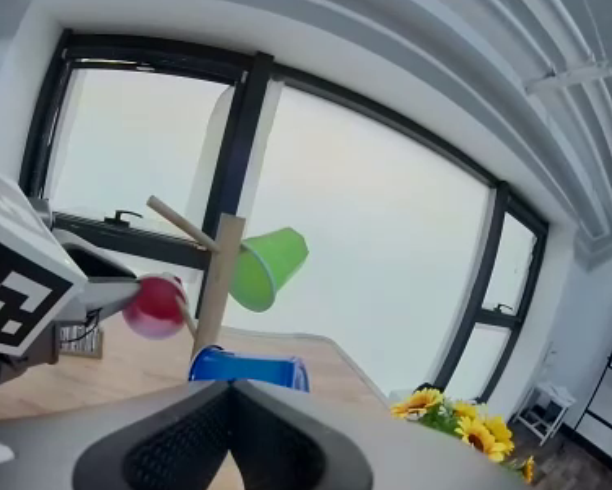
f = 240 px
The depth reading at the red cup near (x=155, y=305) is twenty-one centimetres.
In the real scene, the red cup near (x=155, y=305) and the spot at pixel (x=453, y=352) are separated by one hundred ninety-six centimetres, point to point.
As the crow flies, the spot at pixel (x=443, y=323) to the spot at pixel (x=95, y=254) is one hundred eighty-nine centimetres.
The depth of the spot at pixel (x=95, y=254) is seventeen centimetres.
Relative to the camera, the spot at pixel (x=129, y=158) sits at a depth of eighty-five centimetres.
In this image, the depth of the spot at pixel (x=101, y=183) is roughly eighty-two centimetres.
